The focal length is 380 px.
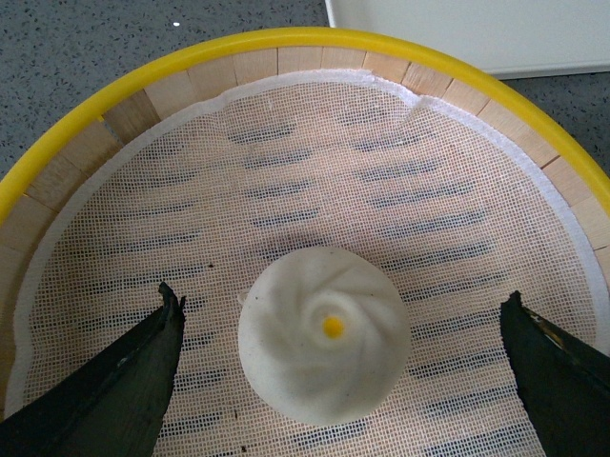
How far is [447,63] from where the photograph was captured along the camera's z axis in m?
0.14

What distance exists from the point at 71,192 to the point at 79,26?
0.455ft

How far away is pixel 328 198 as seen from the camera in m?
0.16

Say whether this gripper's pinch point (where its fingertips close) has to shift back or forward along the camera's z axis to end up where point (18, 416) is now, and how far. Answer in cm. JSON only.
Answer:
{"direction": "back", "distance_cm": 4.1}

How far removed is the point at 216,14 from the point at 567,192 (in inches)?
8.09

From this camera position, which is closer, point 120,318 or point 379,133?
point 120,318

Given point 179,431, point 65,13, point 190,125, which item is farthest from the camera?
point 65,13

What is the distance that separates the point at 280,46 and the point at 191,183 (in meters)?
0.06

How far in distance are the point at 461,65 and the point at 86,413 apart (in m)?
0.16

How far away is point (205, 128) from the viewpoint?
15.9 centimetres

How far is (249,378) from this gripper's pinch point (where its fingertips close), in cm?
3.9

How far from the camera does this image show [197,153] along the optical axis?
16.0 centimetres

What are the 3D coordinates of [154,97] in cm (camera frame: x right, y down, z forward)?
(-5.6, -5.1, 14.0)

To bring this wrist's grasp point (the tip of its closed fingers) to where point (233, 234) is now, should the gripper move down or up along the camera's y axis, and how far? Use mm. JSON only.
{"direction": "up", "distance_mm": 21}

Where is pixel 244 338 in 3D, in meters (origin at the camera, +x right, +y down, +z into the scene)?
(-0.019, 0.032, 0.118)

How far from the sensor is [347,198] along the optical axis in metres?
0.16

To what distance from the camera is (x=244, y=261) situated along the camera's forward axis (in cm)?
15.1

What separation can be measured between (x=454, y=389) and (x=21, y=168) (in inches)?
6.55

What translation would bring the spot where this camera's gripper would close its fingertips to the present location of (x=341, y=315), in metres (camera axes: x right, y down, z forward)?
(0.002, 0.002, 0.008)

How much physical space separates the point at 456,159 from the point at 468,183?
0.037 ft

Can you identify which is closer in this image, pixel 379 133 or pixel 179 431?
pixel 179 431

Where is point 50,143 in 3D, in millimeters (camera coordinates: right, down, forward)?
(-84, -30, 125)

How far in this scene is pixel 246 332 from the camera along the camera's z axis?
0.384 ft

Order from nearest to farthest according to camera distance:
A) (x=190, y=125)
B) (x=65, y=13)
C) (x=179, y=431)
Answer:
(x=179, y=431), (x=190, y=125), (x=65, y=13)

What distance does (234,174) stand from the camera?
160 mm

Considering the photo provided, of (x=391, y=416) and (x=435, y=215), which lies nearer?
(x=391, y=416)

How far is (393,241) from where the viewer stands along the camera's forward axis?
0.516ft
